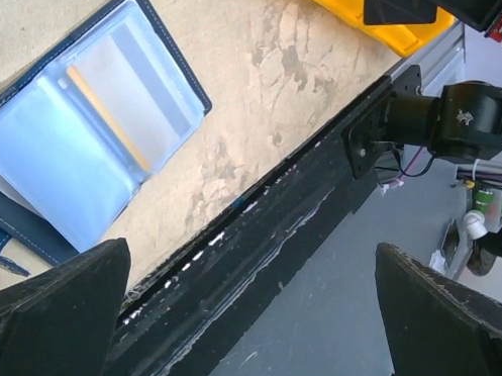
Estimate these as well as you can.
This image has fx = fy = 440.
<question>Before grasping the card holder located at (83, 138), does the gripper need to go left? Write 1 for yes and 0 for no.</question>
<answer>1</answer>
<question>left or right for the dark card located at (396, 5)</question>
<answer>right</answer>
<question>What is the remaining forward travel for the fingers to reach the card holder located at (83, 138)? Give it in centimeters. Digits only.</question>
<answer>10.9</answer>
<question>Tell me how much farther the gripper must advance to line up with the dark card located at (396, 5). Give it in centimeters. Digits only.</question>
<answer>22.2</answer>
